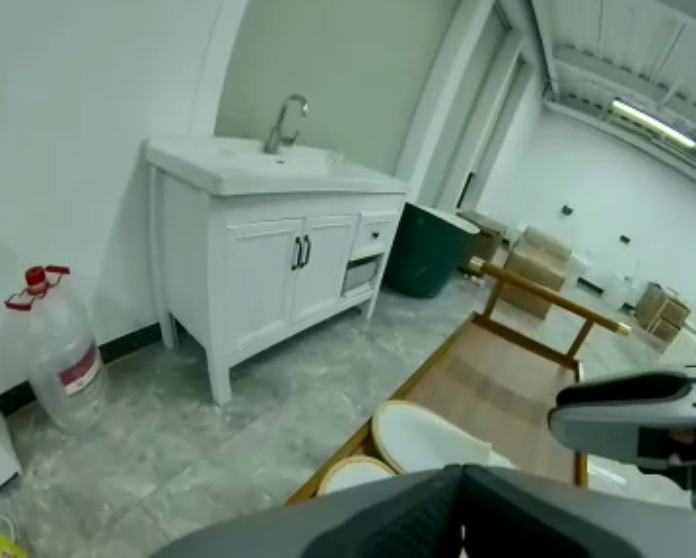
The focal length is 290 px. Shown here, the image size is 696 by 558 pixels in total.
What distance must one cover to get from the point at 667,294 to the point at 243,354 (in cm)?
463.1

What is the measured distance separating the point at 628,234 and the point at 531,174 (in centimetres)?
187.4

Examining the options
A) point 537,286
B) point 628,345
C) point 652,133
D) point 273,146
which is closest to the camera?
point 537,286

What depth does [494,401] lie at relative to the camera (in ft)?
1.320

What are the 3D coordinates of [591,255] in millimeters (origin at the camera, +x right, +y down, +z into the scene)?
(3788, -510, 3611)

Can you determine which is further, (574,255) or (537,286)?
(574,255)

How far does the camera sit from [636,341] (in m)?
2.267

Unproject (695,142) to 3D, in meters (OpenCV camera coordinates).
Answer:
(3.810, -1.903, 1.777)

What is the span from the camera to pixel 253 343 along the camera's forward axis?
3.574ft

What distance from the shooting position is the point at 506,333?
59.3 centimetres

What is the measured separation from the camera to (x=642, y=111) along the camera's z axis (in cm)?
218.2

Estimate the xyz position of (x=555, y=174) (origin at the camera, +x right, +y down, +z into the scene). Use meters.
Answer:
(3.097, -1.808, 3.778)

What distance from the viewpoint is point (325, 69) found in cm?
143.1

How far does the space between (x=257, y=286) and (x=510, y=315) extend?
2103 mm

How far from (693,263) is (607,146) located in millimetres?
2358

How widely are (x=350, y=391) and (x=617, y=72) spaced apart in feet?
14.016

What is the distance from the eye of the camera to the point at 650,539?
0.92 inches

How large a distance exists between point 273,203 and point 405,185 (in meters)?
0.731

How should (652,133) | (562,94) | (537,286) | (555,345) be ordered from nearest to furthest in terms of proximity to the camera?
(537,286) < (555,345) < (652,133) < (562,94)

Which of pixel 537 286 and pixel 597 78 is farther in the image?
pixel 597 78

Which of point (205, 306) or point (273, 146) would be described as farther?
point (273, 146)

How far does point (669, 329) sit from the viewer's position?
2.272m

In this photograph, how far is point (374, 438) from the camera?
0.297 m
